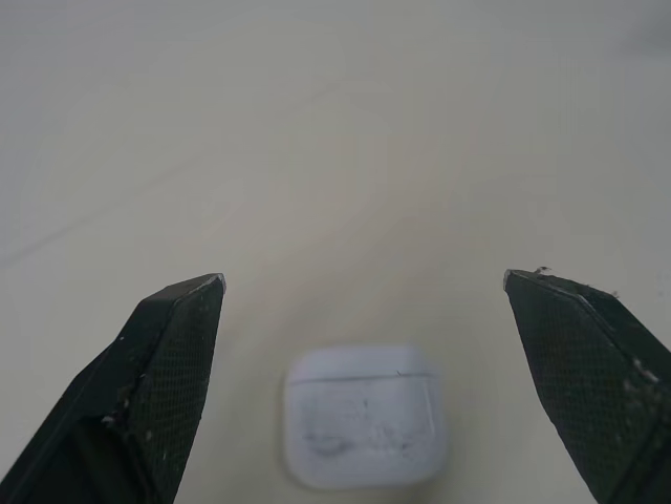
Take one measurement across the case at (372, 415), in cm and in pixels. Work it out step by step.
Physical size ≈ 5.2 cm
Opposite edges: (282, 421), (443, 412)
Size in pixels = √((443 - 282)² + (421 - 412)²) = 161 px
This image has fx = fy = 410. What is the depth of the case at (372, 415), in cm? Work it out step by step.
Depth = focal length · physical size / size in pixels = 410 · 5.2 / 161 = 13.2 cm
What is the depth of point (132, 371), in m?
0.06
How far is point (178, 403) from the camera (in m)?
0.07
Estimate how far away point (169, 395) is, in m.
0.07
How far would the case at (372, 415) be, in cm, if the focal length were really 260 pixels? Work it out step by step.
Depth = focal length · physical size / size in pixels = 260 · 5.2 / 161 = 8.4 cm
